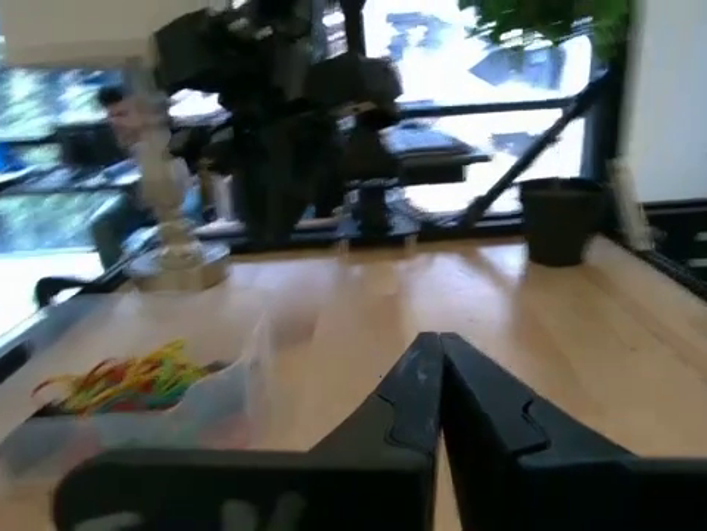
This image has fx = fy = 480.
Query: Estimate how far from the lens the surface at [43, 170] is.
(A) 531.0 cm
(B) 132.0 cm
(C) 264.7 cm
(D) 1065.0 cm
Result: C
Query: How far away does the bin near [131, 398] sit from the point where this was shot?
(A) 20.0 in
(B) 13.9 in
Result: B
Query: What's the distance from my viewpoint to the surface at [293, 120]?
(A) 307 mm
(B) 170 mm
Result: A
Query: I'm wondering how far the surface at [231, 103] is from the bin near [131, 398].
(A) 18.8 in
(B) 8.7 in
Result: B
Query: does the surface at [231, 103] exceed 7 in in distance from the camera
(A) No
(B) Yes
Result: B
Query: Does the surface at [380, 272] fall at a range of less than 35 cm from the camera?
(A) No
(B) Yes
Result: A
